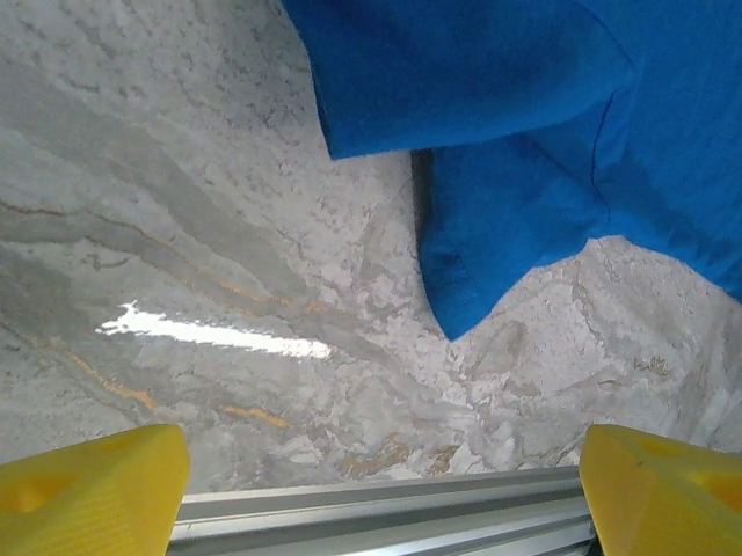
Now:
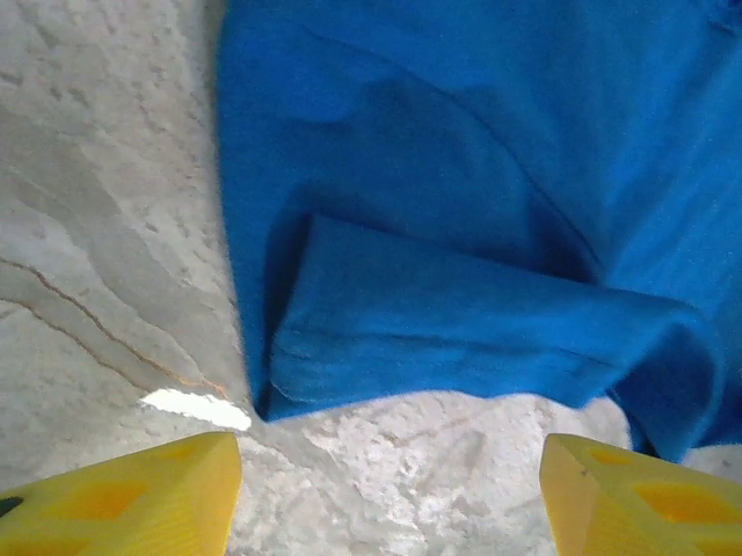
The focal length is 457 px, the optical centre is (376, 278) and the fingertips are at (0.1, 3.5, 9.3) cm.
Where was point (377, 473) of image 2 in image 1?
[427, 362]
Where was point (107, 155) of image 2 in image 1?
[167, 132]
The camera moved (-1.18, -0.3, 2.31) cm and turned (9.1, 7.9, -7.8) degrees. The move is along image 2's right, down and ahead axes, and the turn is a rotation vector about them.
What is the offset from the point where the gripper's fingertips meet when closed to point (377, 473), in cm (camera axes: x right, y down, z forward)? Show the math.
Same point in image 1: (427, 362)
Lens distortion: small
Without the rotation = (427, 362) rotated by (-9.1, -7.9, 7.8) degrees = (347, 441)
Parallax in y = 441 - 473 = -32 px
Pixels from centre = 441 - 278 = 163 px
Depth = (focal length * move down - pixels from centre * move ahead) / parallax = (457 * (-0.3) - 163 * 2.31) / (-32) = (-137.1 - 376.53) / (-32) = -513.63 / (-32) = 16.1 cm
Right of the camera = (x - centre x) * depth / focal length = (377 - 376) * 16.1 / 457 = 0.0 cm
Down from the camera = (y - centre y) * depth / focal length = (473 - 278) * 16.1 / 457 = 6.9 cm
From the fingertips = (right, down, depth) - fingertips = (0.0, 6.9, 16.1) - (0.1, 3.5, 9.3) = (-0.1, 3.4, 6.8) cm
Between the fingers? no
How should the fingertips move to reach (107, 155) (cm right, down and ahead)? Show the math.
Same point in image 1: (167, 132)
Lens distortion: small
Without the rotation = (167, 132) rotated by (-9.1, -7.9, 7.8) degrees = (115, 169)
Parallax in y = 169 - 155 = 14 px
Pixels from centre = 169 - 278 = -109 px
Depth = (focal length * move down - pixels from centre * move ahead) / parallax = (457 * (-0.3) - (-109) * 2.31) / 14 = (-137.1 - (-251.79)) / 14 = 114.69 / 14 = 8.2 cm
Right of the camera = (x - centre x) * depth / focal length = (107 - 376) * 8.2 / 457 = -4.8 cm
Down from the camera = (y - centre y) * depth / focal length = (155 - 278) * 8.2 / 457 = -2.2 cm
From the fingertips = (right, down, depth) - fingertips = (-4.8, -2.2, 8.2) - (0.1, 3.5, 9.3) = (-4.9, -5.7, -1.1) cm
Between the fingers? no
